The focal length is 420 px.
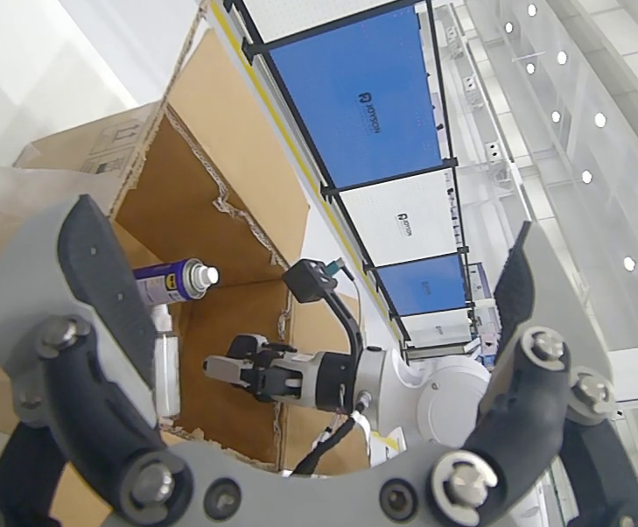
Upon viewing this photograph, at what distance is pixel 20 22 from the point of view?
0.38 m

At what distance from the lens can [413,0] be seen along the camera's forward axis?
2.20 meters

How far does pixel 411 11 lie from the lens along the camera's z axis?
7.454ft

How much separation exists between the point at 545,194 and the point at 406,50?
5211mm

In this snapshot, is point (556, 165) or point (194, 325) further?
point (556, 165)

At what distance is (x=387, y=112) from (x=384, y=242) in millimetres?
1658

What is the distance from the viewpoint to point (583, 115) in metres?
5.90

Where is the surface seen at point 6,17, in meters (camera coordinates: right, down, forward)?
(-0.314, -0.243, 0.370)

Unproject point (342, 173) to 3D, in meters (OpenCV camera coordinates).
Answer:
(0.207, -0.762, 3.494)

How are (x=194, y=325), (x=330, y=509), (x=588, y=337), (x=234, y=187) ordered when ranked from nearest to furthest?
(x=330, y=509) → (x=588, y=337) → (x=234, y=187) → (x=194, y=325)

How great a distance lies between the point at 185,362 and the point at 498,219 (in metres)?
6.33

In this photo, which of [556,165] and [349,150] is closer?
[349,150]

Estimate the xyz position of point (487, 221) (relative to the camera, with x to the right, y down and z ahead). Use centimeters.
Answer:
(247.9, -61.6, 616.3)

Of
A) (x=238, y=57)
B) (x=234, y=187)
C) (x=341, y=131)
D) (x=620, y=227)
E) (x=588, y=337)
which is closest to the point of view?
(x=588, y=337)

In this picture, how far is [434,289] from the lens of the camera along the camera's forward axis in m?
5.00

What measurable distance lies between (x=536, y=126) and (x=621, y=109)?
146.7 cm

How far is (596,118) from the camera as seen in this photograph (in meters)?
5.66

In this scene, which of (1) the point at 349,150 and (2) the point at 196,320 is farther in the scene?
(1) the point at 349,150

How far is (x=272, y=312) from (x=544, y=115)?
7.54 metres

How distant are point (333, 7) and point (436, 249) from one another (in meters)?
2.80

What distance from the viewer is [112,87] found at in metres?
0.50

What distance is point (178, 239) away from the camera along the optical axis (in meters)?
0.49

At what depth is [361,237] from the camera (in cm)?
426.1
